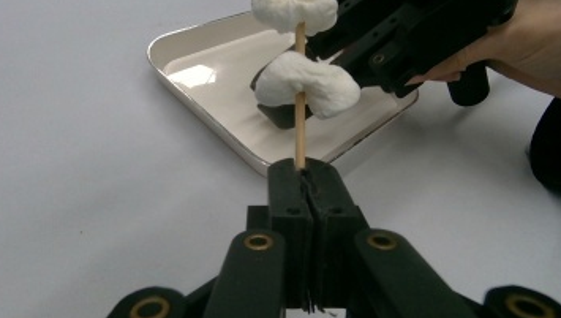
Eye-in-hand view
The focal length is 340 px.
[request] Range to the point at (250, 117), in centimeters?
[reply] Roughly 22.1 centimeters from the viewpoint.
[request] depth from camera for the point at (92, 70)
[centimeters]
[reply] 22.8 centimeters or so.
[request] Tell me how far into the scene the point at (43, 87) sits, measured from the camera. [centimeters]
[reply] Roughly 20.8 centimeters.
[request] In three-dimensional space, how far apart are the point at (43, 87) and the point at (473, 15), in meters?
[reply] 0.240 meters or so.
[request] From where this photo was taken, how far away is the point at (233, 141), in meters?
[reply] Close to 0.186 meters.
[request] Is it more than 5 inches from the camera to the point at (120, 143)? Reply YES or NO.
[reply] YES
